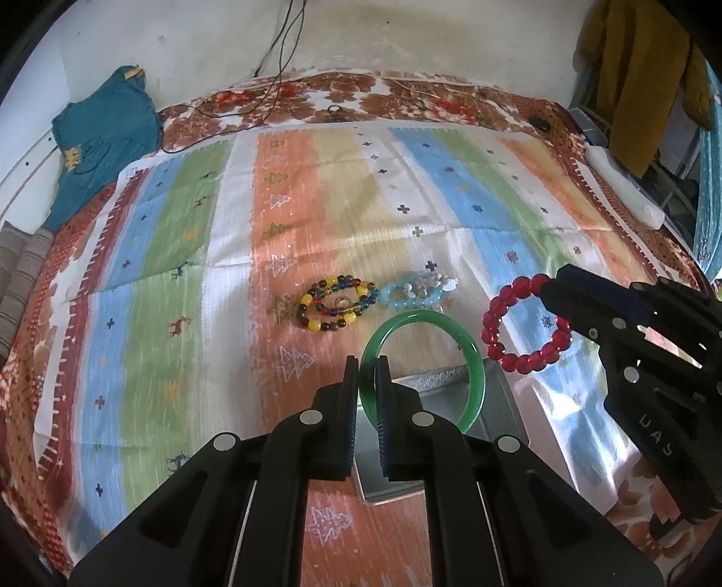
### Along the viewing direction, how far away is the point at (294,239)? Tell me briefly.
About 364 mm from the camera.

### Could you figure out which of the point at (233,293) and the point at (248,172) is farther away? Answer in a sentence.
The point at (248,172) is more distant.

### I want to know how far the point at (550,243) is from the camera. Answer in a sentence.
The camera is 411 mm from the point at (550,243).

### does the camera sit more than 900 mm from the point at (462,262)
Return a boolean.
false

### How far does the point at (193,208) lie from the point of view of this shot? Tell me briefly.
Somewhere near 388 mm.

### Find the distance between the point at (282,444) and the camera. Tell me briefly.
Approximately 65 mm.

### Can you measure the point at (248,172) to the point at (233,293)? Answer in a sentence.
It comes to 272 mm.

